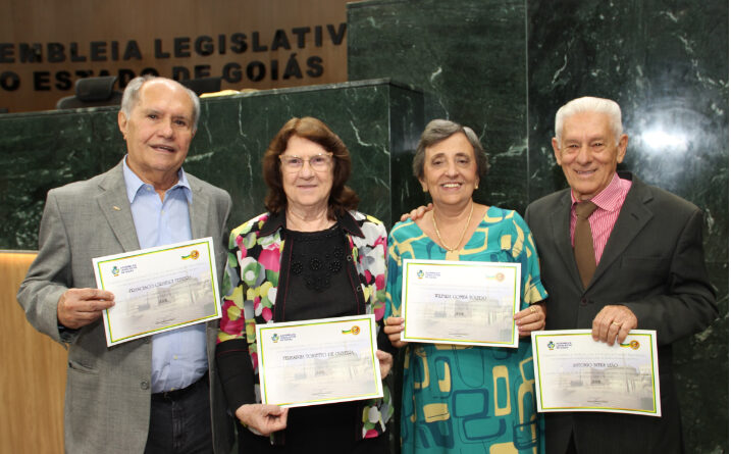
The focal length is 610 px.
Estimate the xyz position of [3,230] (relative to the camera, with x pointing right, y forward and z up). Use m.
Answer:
(-2.16, 3.67, -0.02)

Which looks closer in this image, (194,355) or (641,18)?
(194,355)

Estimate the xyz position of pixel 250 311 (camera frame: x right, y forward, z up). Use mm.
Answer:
(-356, 1900, -262)

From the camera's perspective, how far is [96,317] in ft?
5.94

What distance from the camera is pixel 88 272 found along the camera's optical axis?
72.2 inches

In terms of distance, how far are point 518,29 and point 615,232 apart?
1.38 meters

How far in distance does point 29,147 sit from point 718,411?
12.8 feet

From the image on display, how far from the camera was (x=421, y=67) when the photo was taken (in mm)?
3072

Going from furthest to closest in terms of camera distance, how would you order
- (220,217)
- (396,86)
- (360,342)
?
(396,86)
(220,217)
(360,342)

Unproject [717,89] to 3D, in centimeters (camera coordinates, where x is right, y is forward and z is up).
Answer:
(157, 275, 62)

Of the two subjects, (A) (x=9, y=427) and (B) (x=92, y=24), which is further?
(B) (x=92, y=24)

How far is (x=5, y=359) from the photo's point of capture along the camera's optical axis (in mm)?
3252

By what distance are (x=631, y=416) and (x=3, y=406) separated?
310cm

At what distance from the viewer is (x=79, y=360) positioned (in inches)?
73.7

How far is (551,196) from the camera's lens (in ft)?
7.29

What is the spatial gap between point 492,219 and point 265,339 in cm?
84

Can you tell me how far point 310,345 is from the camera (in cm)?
178

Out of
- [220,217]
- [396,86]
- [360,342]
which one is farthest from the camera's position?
[396,86]

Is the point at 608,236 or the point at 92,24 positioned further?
the point at 92,24

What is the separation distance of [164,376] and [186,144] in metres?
0.75

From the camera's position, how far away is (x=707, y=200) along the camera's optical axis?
2.82 meters

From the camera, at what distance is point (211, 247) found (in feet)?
6.07

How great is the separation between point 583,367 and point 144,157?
1502 millimetres
